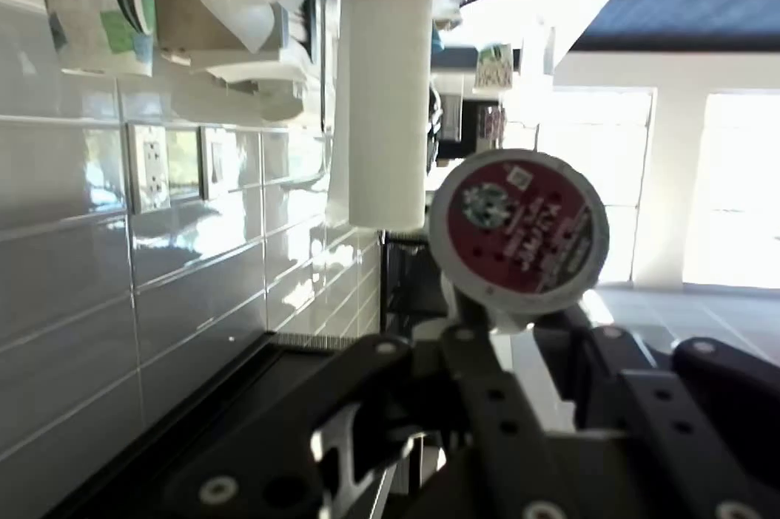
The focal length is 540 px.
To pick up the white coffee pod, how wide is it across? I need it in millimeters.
45
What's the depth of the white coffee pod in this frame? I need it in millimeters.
134
